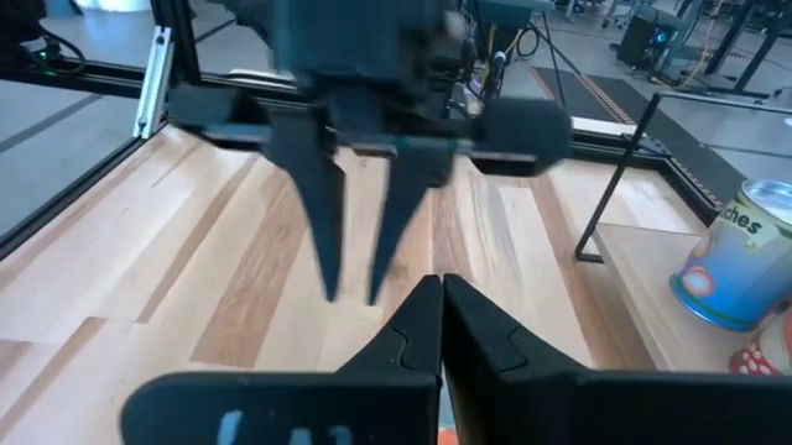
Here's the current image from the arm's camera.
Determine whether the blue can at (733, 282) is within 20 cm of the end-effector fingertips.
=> No
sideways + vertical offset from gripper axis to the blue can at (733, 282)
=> 24.4 cm to the right, then 9.1 cm down
